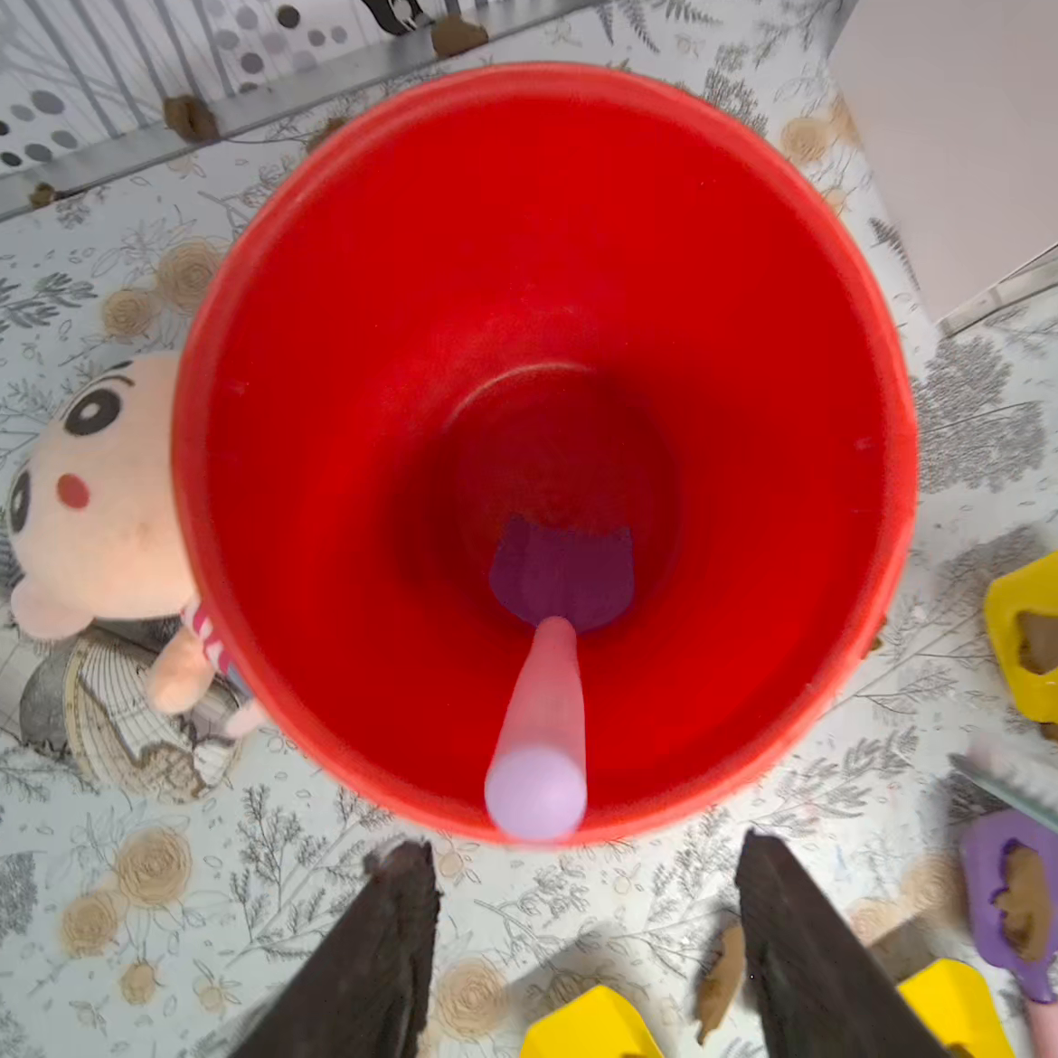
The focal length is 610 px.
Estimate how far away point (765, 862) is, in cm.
8.8
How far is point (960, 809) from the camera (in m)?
0.355
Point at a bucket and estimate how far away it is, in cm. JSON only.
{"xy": [357, 300], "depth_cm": 20.8}
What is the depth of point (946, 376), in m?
0.378
